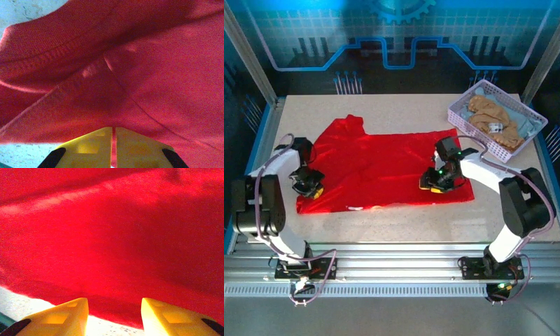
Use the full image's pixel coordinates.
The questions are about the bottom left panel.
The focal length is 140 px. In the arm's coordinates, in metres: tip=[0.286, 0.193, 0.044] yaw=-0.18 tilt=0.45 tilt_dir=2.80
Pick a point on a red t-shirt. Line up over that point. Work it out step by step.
Red t-shirt: pixel (115, 245)
Going straight down, the gripper lands at: (130, 279)
Gap right in the picture ≈ -0.014 m
Gap up in the picture ≈ 0.031 m
Picture right, in the arm's axes = (cos(yaw), sin(yaw)) = (cos(-0.18), sin(-0.18)) = (0.984, -0.179)
Picture up, in the arm's axes = (-sin(yaw), cos(yaw)) = (0.179, 0.984)
Move = gap right × picture right + gap up × picture up = -0.014 × (0.984, -0.179) + 0.031 × (0.179, 0.984) = (-0.008, 0.033) m
New position = tip + move = (0.286, 0.193) + (-0.008, 0.033) = (0.278, 0.226) m
Length of the move = √((-0.008)² + 0.033²) = 0.034 m
Lined up already (within 0.02 m)? 0.034 ≥ 0.02, so no
